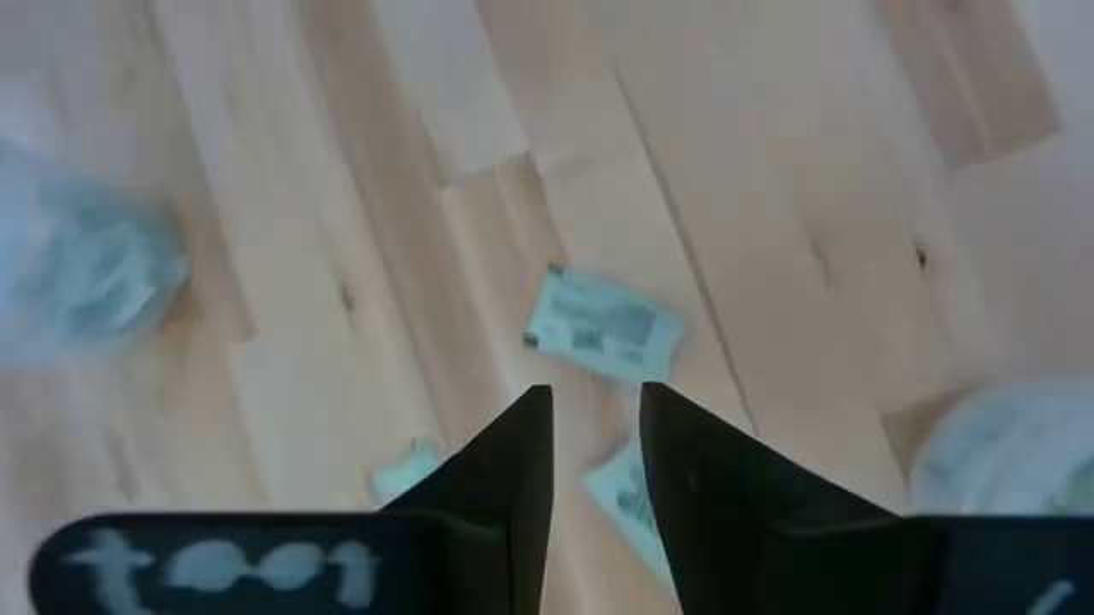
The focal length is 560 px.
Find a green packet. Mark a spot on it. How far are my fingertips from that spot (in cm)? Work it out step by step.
Where the fingertips would meet: pixel (602, 409), depth ≈ 11.0 cm
Green packet: pixel (599, 325), depth ≈ 22.0 cm
Forward = object depth − fingertip depth = 22.0 − 11.0 = 11.0 cm
Right of the fingertips ≈ 0.9 cm
Down from the fingertips ≈ -1.4 cm
Straight-line distance = √(forward² + right² + down²) = √(11.0² + 0.9² + (-1.4)²) = 11.1 cm
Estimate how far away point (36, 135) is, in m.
0.293
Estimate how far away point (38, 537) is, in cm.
29.4
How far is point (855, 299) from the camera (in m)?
0.201
